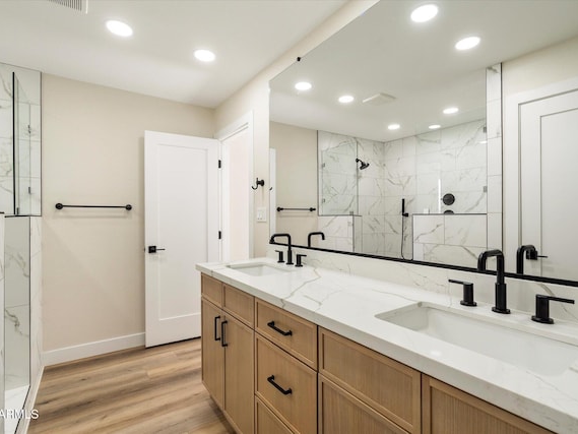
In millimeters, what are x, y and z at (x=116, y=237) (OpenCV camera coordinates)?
(-1649, 194, 2944)

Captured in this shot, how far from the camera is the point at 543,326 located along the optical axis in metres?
0.89

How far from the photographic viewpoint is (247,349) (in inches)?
59.6

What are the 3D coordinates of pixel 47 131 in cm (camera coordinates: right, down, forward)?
(-206, -73, 263)

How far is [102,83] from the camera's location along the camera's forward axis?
9.24ft

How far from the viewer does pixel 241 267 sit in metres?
2.16

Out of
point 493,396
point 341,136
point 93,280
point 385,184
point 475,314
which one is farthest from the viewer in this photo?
point 93,280

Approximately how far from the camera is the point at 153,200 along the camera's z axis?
9.83 feet

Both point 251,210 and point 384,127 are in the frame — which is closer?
point 384,127

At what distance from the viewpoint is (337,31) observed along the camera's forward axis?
5.89 ft

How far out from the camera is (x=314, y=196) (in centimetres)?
215

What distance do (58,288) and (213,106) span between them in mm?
2302

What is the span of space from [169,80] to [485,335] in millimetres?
2921

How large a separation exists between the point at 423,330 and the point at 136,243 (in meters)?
2.76

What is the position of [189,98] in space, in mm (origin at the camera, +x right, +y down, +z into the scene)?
(-1018, -1217, 3150)

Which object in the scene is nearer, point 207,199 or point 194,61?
point 194,61

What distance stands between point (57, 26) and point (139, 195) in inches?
58.3

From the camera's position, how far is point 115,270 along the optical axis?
294cm

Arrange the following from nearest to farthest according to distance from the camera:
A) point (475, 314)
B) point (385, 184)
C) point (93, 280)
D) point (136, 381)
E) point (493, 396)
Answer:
point (493, 396) < point (475, 314) < point (385, 184) < point (136, 381) < point (93, 280)

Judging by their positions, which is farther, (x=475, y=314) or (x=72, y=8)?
(x=72, y=8)

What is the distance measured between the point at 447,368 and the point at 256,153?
7.34ft

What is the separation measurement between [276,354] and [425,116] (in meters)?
1.23

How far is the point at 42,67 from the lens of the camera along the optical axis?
8.20 ft
